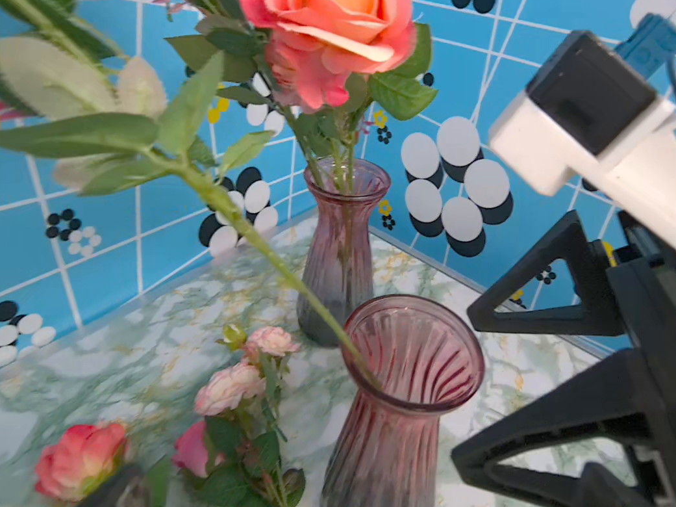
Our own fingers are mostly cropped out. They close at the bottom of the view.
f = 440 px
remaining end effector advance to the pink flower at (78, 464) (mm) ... 192
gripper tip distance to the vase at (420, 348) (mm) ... 253
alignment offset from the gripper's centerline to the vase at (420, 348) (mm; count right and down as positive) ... 53, 137
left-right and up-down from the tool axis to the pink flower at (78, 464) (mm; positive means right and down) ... -237, 245
